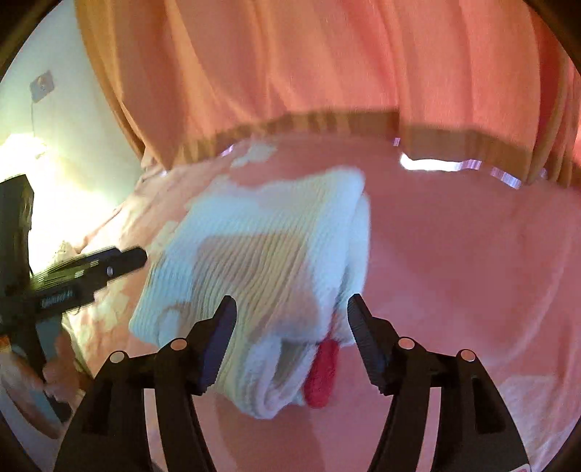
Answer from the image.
The distance from the camera to point (x=150, y=410) comes out to 17.0 cm.
The straight-line distance between point (x=309, y=123) and point (x=323, y=434) is 50.2 cm.
A straight line from point (x=150, y=410) to point (x=433, y=111) would be 55.1 cm long.
When point (x=433, y=111) and point (x=297, y=431) are compared by distance to the camera, the closer is point (x=297, y=431).
From the viewpoint of this photo, point (x=340, y=423) is 14.1 cm away.
The distance from the camera to point (x=309, y=123) is 42.3 cm.
Relative to the camera, point (x=323, y=434) sits at a depth of 13.7 cm.
The depth of point (x=146, y=330) is 17.2 cm.
